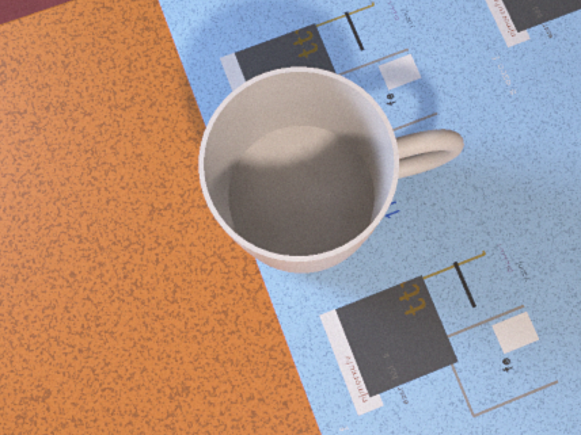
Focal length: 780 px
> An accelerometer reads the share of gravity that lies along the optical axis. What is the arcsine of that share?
Roughly 80°.
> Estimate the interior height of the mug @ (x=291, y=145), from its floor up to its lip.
Roughly 0.08 m.
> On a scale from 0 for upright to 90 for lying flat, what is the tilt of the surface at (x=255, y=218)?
Roughly 90°.
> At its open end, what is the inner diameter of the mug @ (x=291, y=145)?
Roughly 0.08 m.
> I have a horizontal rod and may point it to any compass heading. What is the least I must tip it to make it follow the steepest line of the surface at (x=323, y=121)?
Roughly 87°.
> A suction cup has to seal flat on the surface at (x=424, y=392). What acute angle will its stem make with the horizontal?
Roughly 90°.
